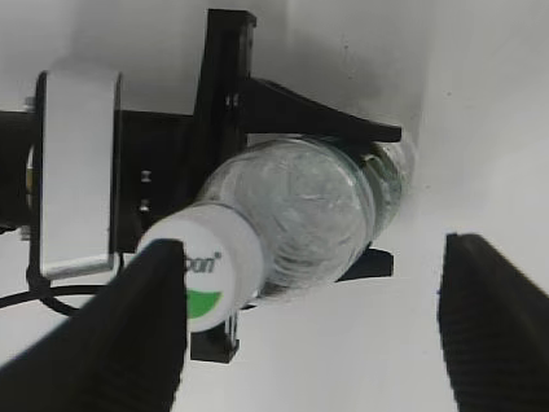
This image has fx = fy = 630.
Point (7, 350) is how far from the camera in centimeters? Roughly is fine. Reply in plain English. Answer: Its depth is about 44 centimetres.
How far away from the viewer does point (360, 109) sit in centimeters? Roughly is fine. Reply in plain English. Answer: Close to 32 centimetres.
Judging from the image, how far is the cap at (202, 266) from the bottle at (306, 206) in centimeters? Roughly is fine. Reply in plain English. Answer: Somewhere around 7 centimetres.
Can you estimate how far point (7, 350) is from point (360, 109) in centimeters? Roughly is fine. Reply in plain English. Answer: I get 29 centimetres.
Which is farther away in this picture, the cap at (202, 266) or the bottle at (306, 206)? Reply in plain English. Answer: The bottle lies farther out.
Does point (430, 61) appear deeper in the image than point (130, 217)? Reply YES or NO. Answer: YES
